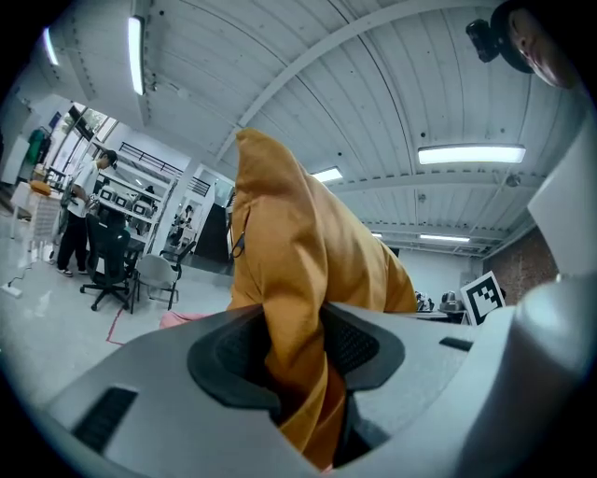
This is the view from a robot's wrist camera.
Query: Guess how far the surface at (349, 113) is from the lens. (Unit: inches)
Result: 49.3 in
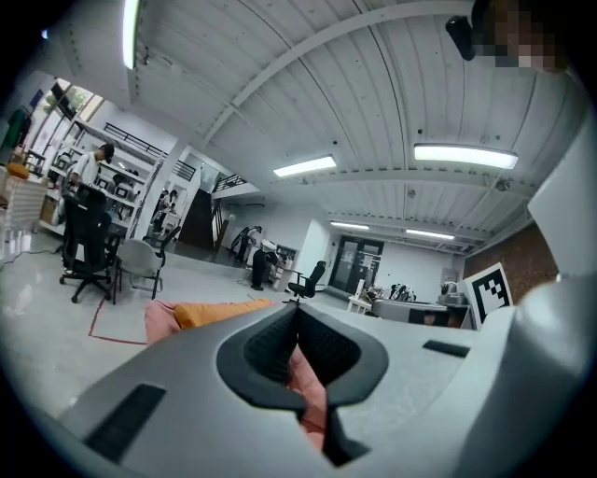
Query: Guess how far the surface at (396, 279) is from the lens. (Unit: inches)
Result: 169.7 in
